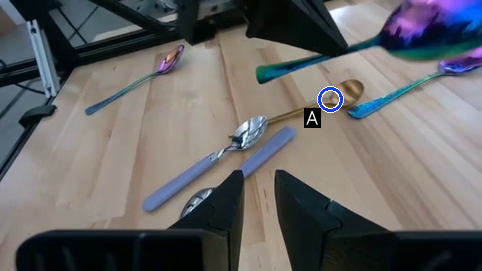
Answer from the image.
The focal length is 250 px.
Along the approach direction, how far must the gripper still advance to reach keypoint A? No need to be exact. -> 9in
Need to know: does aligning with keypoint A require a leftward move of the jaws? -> no
